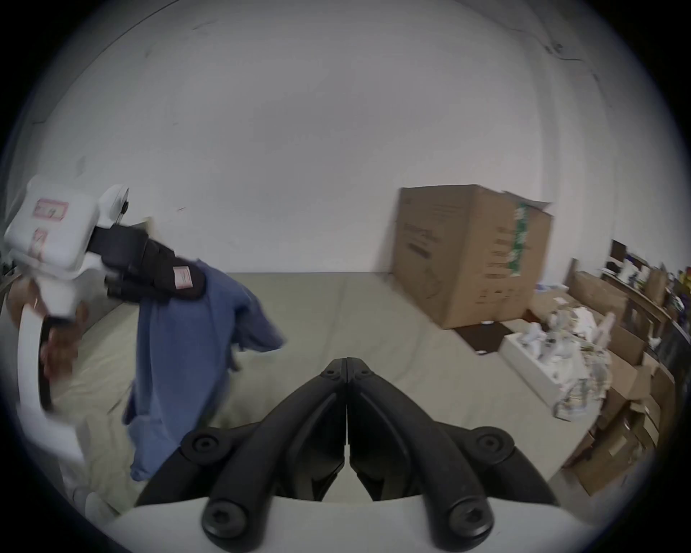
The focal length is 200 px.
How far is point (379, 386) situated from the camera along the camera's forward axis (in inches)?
3.06

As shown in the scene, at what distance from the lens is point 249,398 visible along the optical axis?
36.4 cm

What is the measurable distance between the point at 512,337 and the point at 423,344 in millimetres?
313

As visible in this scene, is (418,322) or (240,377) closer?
(240,377)

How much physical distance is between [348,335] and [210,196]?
102.1 centimetres

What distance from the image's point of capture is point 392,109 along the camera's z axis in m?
0.871

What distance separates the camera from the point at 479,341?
23.25 inches

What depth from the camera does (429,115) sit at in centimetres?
89.2

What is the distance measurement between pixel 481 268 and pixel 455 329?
0.783 ft

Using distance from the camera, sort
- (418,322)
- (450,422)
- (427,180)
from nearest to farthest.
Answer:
(450,422) < (418,322) < (427,180)

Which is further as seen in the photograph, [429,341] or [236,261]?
[236,261]

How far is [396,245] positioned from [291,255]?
1.955ft

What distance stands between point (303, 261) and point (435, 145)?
1.045 m

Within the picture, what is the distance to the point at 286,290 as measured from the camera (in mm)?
889

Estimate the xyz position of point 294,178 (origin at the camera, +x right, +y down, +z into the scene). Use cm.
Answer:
(-26.3, -51.3, 96.2)

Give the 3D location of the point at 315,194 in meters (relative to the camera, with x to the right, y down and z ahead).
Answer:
(-0.157, -0.430, 1.012)

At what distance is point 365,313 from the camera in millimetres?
749

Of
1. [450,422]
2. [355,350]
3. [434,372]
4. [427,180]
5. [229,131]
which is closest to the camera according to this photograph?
[450,422]

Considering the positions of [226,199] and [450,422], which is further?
[226,199]

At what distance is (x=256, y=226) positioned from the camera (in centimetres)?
102.0

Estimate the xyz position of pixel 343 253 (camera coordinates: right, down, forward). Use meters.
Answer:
(-0.012, -0.133, 1.145)

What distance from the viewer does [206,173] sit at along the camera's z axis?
86.2cm
